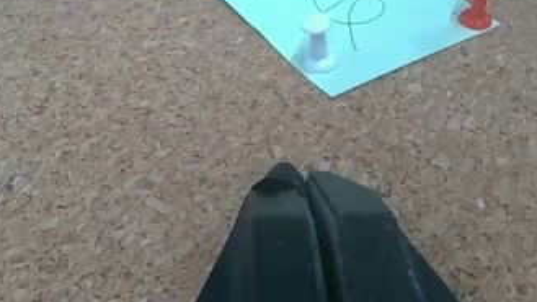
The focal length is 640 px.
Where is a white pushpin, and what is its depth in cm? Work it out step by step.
Pixel: (319, 59)
Edge pixels: (317, 13), (320, 72)
Apparent size = √((320 − 317)² + (72 − 13)²) = 59 px
Actual size ≈ 1.4 cm
Depth = focal length × actual size ÷ apparent size = 640 × 1.4 ÷ 59 = 15.2 cm
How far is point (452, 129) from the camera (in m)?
0.127
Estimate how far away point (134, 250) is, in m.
0.109
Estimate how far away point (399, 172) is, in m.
0.119
